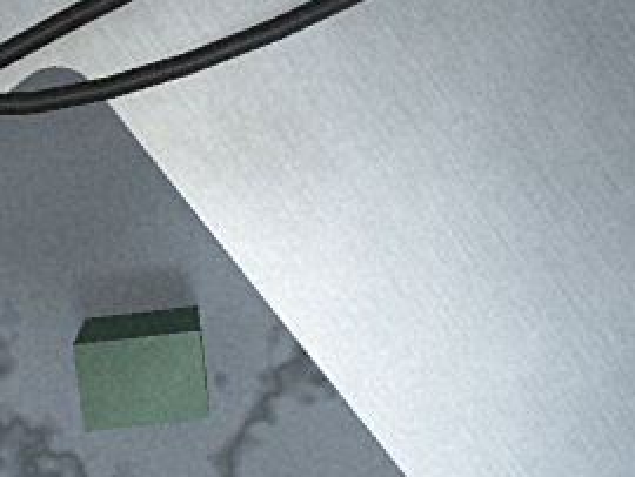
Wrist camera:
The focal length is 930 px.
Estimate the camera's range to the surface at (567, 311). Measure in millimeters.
261 millimeters.
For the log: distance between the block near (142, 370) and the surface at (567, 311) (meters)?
Roughly 0.117 meters.
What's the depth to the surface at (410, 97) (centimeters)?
24.6 centimeters, roughly.
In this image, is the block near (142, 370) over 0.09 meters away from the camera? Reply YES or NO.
YES
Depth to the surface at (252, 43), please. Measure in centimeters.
Estimated at 23.2 centimeters.
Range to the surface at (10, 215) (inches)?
Roughly 9.2 inches from the viewpoint.
